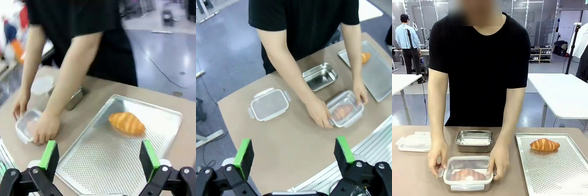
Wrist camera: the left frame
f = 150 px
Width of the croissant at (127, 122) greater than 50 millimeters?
yes
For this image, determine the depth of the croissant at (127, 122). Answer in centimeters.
roughly 47.8 centimeters
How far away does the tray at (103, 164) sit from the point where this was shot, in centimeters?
roughly 44.8 centimeters
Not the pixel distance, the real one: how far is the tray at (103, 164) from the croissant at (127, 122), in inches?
roughly 6.2 inches
